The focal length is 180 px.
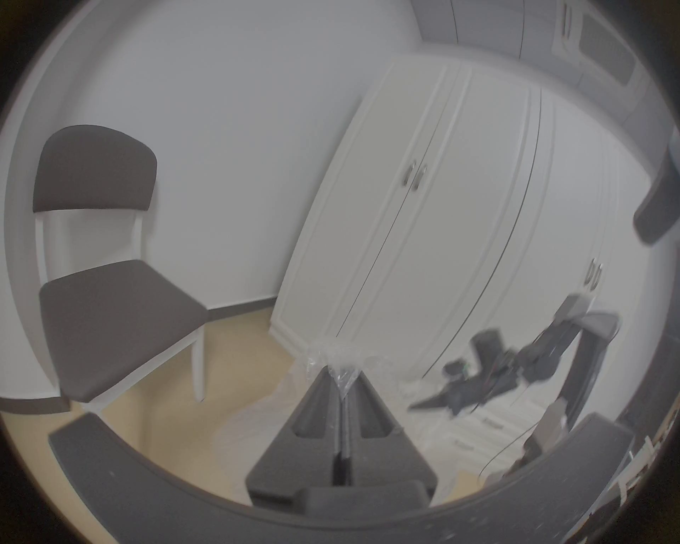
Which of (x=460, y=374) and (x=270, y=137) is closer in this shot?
(x=460, y=374)

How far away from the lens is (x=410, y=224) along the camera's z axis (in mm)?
636

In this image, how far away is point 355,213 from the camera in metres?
0.738

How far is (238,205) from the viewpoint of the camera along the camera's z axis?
29.29 inches

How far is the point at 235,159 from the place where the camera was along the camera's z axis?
613 mm

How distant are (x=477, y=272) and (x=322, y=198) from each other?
0.706 metres

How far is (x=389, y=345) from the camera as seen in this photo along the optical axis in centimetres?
69.0

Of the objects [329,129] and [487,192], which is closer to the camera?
[487,192]

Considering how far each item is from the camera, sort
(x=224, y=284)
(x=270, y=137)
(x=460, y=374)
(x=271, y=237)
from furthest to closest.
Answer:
(x=271, y=237) > (x=224, y=284) > (x=270, y=137) > (x=460, y=374)

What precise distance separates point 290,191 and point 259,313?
2.684ft

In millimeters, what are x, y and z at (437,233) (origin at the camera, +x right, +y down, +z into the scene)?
(344, -138, 593)

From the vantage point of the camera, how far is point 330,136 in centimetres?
92.6

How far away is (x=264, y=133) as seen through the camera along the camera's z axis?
63.8cm

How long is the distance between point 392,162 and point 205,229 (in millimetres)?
825

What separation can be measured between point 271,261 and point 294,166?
0.577 meters

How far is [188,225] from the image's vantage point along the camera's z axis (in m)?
0.594

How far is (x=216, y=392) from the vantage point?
1.858ft

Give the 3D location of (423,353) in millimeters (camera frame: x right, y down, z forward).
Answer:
(319, 308, 626)

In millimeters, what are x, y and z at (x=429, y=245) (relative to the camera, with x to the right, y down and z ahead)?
(320, -96, 608)

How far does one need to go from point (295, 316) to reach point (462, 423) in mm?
916

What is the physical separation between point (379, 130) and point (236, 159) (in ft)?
2.043

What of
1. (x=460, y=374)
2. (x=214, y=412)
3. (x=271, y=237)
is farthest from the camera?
(x=271, y=237)

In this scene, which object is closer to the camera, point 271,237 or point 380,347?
point 380,347
